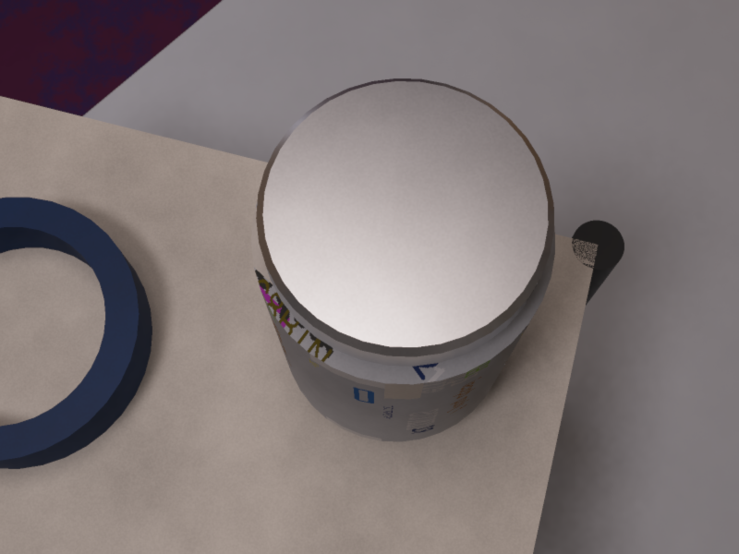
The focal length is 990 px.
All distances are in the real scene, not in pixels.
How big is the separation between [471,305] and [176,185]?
0.19 meters

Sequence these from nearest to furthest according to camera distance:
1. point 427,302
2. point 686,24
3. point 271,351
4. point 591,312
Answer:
point 427,302
point 271,351
point 591,312
point 686,24

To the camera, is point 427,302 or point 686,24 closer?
point 427,302

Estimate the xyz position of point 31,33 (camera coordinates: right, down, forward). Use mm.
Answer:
(-532, -384, 1560)

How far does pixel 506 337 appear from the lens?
0.27 m

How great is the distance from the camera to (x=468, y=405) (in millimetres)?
341

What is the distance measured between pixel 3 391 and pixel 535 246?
0.750 feet

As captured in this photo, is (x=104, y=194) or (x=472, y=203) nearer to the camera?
(x=472, y=203)

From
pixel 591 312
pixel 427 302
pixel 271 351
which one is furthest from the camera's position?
pixel 591 312

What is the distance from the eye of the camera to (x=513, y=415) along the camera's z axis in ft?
1.24

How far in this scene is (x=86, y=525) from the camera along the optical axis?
366 mm

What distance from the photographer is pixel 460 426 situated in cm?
37.7

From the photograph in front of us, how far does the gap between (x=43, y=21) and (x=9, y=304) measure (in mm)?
1301

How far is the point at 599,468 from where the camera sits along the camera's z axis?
0.64m

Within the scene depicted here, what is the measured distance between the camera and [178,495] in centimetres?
36.9

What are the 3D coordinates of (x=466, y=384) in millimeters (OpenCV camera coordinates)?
(28, 31, 288)

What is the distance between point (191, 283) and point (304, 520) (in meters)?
0.10

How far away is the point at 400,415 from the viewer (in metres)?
0.31

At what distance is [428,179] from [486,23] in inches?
20.27

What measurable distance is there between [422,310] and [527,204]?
0.04 meters

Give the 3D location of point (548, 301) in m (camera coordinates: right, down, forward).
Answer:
(0.071, 0.010, 0.391)

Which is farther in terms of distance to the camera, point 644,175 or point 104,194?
point 644,175

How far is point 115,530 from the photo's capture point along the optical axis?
36.5 centimetres
